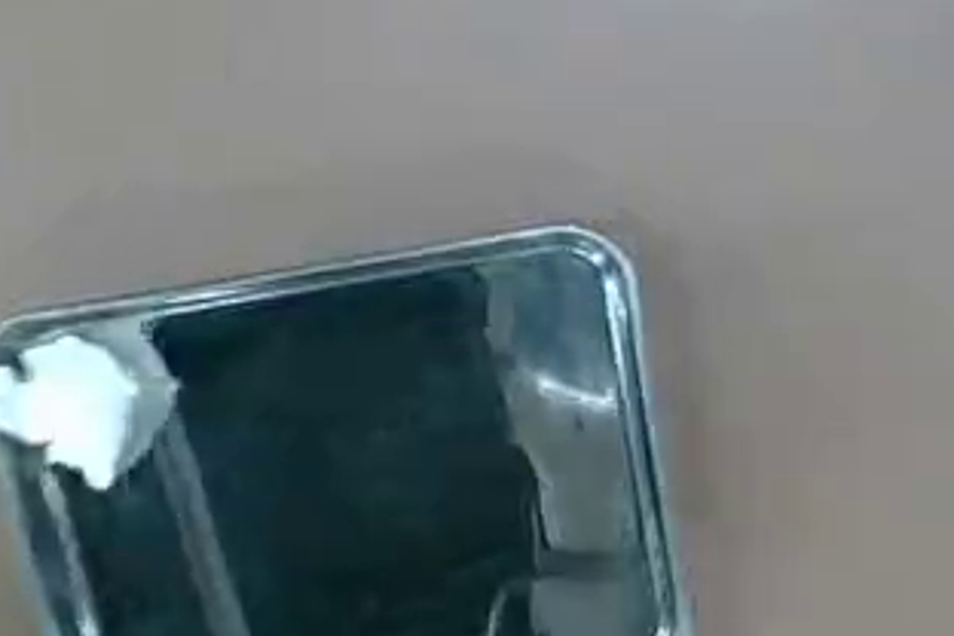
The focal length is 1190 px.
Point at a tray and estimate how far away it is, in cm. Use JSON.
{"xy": [337, 496], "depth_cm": 48.2}
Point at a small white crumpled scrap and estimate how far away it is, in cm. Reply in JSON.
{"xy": [74, 405], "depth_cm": 47.6}
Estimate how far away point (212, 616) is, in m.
0.49
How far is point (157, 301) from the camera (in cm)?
46.9
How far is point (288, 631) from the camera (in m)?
0.49
